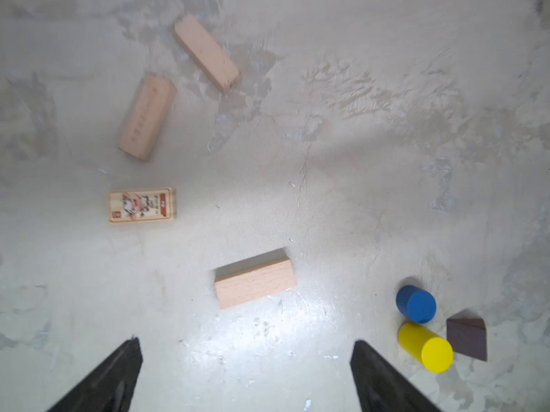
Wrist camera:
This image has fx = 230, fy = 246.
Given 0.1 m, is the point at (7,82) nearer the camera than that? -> No.
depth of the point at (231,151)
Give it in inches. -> It's 9.1 in away.
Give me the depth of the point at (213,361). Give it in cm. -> It's about 22.6 cm away.
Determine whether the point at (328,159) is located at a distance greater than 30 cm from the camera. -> No.
